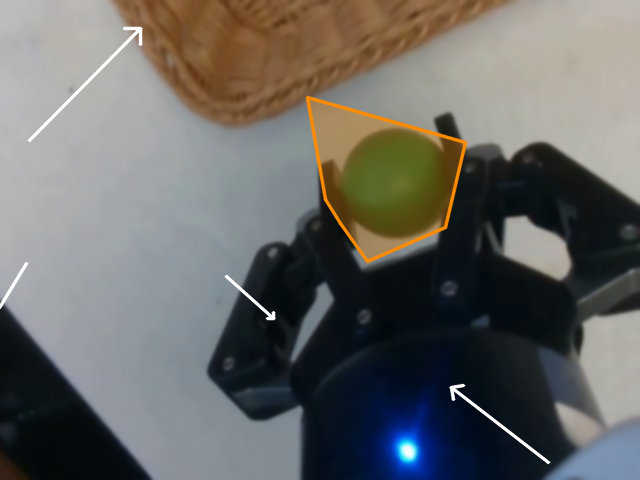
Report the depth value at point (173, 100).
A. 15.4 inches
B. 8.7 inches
A.
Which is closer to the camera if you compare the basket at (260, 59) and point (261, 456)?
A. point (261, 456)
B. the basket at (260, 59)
B.
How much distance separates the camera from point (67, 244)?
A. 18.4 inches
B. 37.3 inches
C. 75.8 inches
A.
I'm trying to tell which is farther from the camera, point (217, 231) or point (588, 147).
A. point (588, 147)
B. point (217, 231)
B.
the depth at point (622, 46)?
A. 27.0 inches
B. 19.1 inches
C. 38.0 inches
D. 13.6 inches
D.
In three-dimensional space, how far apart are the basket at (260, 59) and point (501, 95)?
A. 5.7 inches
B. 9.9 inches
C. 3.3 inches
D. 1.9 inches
A.
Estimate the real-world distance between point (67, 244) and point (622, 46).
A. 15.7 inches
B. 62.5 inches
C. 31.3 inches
A.
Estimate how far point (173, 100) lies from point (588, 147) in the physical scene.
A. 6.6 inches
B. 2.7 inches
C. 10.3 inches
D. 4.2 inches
C.
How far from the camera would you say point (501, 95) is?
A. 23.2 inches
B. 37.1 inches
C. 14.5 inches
C.
